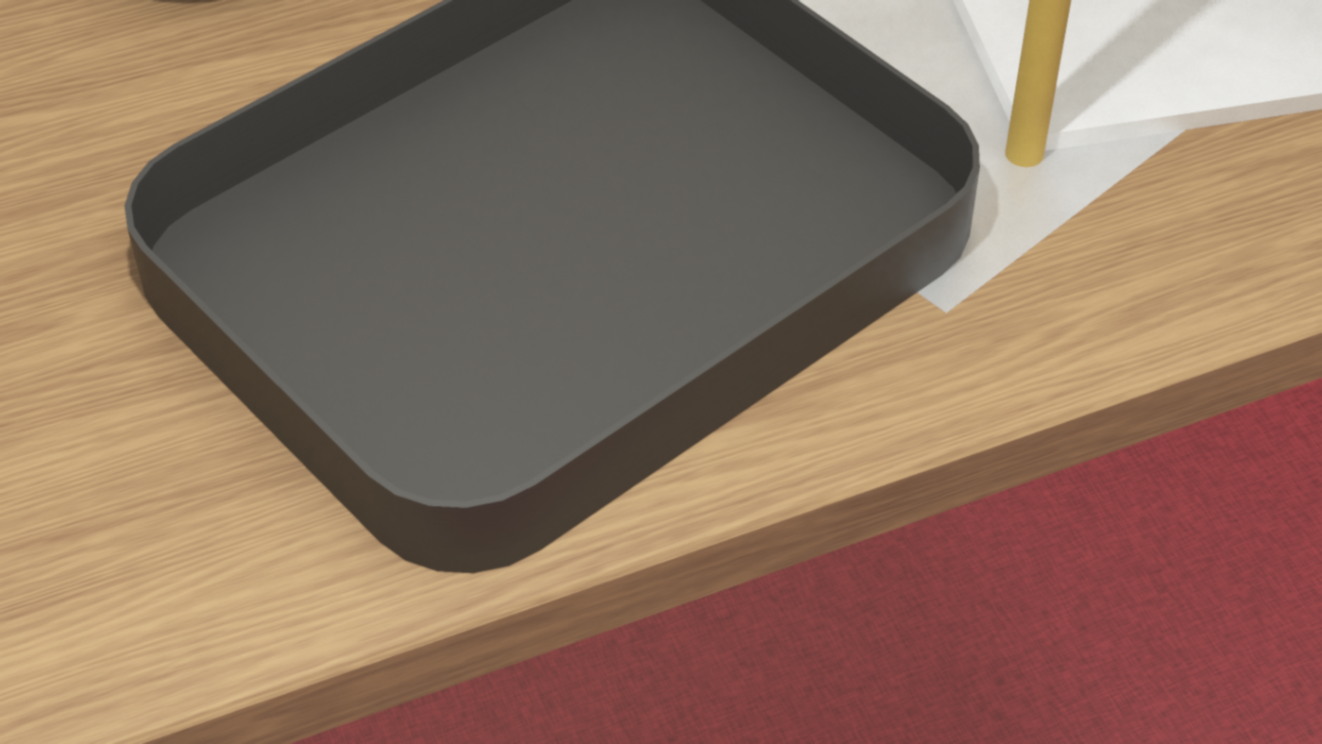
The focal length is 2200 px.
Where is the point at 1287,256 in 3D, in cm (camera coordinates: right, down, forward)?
(21.2, -3.9, 74.7)

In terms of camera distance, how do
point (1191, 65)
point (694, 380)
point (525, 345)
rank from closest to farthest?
1. point (694, 380)
2. point (525, 345)
3. point (1191, 65)

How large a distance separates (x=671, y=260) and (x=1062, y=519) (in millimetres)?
1151

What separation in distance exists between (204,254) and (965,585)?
3.739 ft

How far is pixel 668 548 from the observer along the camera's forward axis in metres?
0.666

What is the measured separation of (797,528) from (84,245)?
0.868 feet

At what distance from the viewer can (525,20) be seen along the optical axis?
819 millimetres

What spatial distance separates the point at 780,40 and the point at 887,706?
3.267 ft

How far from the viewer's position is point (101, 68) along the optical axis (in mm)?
811

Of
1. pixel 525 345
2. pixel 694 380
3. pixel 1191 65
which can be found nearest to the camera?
pixel 694 380

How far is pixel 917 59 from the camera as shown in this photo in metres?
0.813

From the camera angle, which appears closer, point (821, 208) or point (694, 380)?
point (694, 380)

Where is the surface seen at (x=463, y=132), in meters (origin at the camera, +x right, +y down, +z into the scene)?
(-0.070, -0.085, 0.783)

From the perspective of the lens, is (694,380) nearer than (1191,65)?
Yes

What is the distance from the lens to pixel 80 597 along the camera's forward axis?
2.149 feet

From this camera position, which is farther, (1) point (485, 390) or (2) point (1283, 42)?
(2) point (1283, 42)

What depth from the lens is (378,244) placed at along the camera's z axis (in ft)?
2.449

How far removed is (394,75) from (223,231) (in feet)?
0.287

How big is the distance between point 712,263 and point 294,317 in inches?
5.51

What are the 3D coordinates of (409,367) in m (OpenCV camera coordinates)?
(-0.081, -0.001, 0.710)

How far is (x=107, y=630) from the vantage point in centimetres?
64.7

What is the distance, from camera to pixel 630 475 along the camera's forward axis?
67.6 cm

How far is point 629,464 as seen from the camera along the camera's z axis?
672 millimetres
